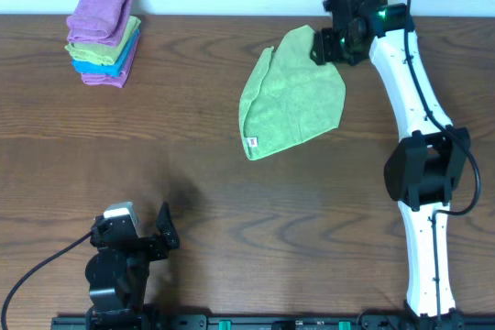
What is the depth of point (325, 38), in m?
0.81
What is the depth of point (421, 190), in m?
0.62
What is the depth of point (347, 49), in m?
0.78
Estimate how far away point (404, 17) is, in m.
0.65
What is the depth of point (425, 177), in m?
0.61
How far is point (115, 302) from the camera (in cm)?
58.5
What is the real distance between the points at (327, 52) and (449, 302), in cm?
49.2
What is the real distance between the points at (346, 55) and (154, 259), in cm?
52.1
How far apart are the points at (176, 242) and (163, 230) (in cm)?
3.4
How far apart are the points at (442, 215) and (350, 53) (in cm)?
34.6
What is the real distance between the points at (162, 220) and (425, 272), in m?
0.44
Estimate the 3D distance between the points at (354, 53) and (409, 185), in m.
0.30
